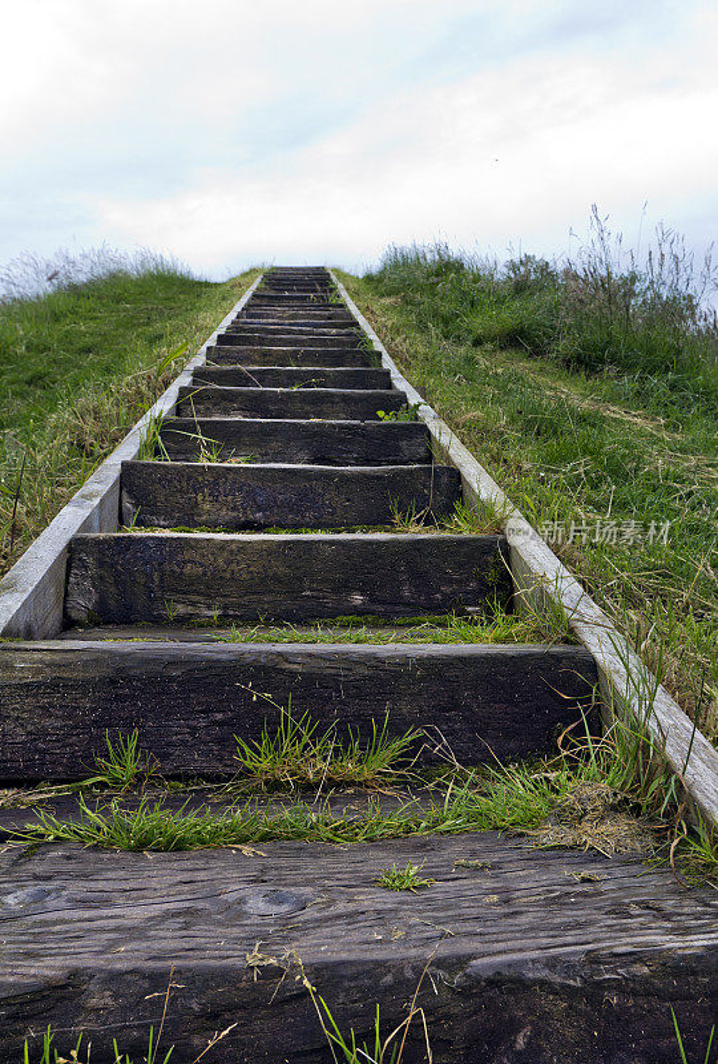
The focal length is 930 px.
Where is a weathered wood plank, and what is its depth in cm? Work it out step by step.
Location: (281, 576)
Endpoints: (69, 580), (508, 572)
Size in pixels = √((508 - 69)² + (580 - 572)²) = 439 px
True size ≈ 99.0 cm
Depth = focal length · true size / size in pixels = 930 · 99.0 / 439 = 209.7 cm
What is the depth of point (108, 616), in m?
2.060
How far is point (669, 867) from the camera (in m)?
1.338
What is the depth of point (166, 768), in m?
1.624
